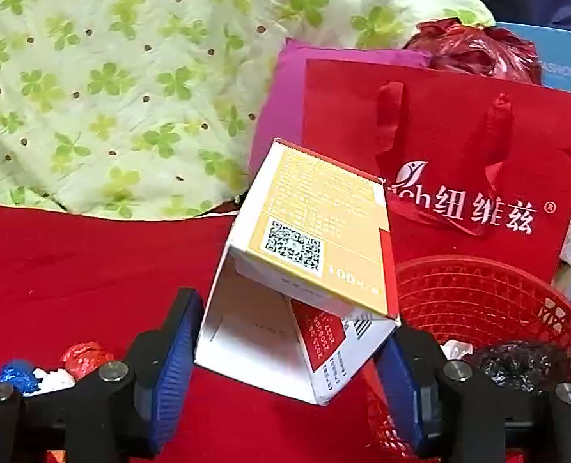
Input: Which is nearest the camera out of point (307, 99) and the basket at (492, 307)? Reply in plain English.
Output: Of point (307, 99) and the basket at (492, 307), the camera is closer to the basket at (492, 307).
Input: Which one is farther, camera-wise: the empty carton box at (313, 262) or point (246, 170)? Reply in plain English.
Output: Of the empty carton box at (313, 262) and point (246, 170), the one with the larger depth is point (246, 170).
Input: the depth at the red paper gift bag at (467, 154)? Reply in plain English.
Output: The red paper gift bag at (467, 154) appears at a camera distance of 39.7 cm.
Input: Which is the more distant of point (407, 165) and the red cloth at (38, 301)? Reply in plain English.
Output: Of the pair point (407, 165) and the red cloth at (38, 301), the one farther out is the red cloth at (38, 301).
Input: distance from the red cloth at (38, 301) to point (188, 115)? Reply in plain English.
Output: Straight-line distance, the red cloth at (38, 301) to point (188, 115): 64.3 cm.
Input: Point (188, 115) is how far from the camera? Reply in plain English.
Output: Along the camera's viewing axis, point (188, 115) is 100.3 cm out.
